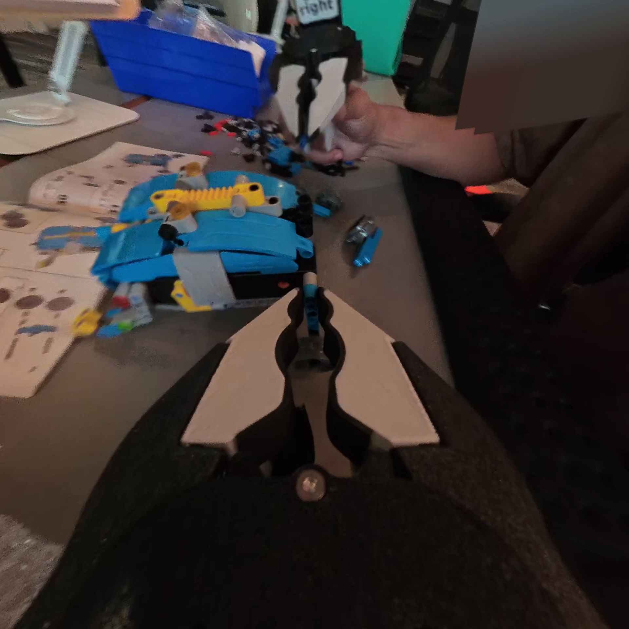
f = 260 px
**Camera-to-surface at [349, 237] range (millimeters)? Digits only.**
301

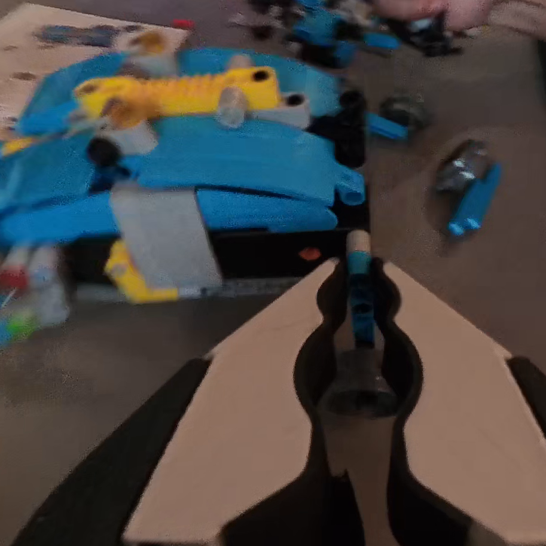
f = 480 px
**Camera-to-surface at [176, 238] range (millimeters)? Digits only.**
145

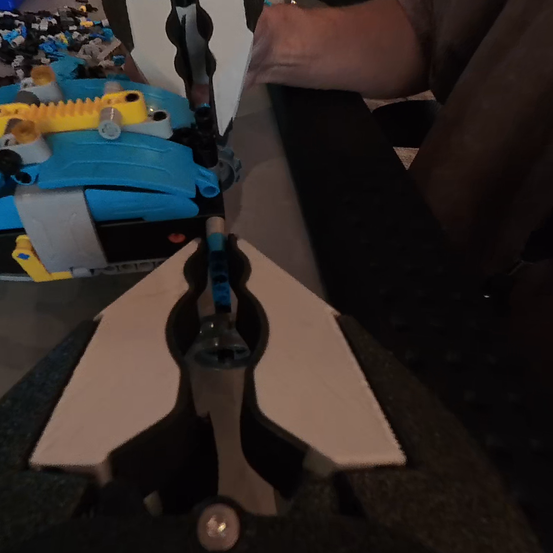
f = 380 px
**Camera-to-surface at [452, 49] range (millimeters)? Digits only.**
383

